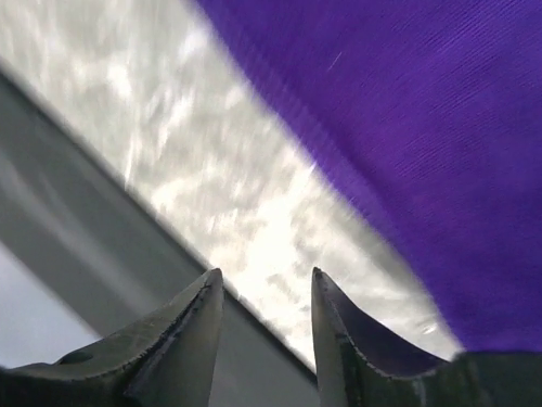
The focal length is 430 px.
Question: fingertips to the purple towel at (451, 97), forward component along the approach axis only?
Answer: 0.052 m

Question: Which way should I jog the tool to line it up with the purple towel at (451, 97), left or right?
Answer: Right

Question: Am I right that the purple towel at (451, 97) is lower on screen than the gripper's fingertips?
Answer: No

